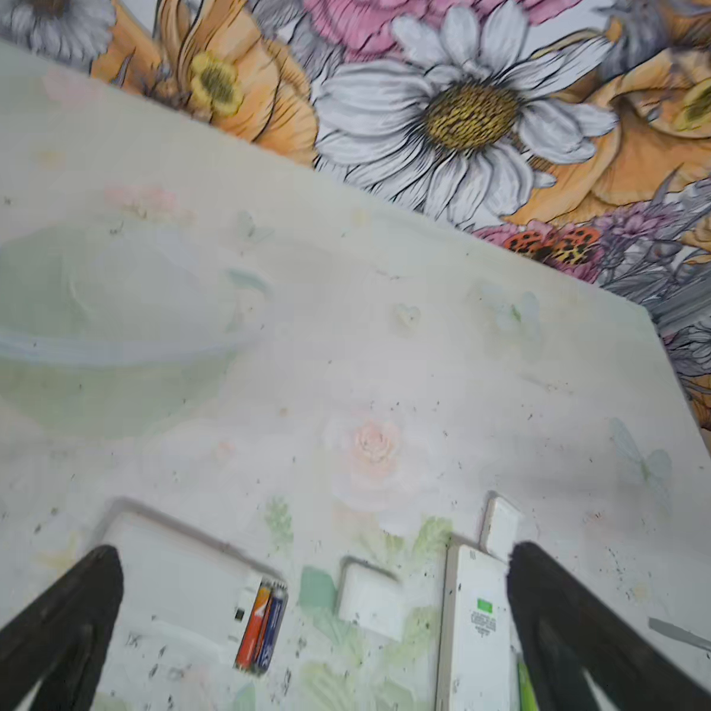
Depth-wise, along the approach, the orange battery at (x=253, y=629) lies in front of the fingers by 93 mm.
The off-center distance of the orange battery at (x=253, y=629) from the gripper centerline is 40 mm left.
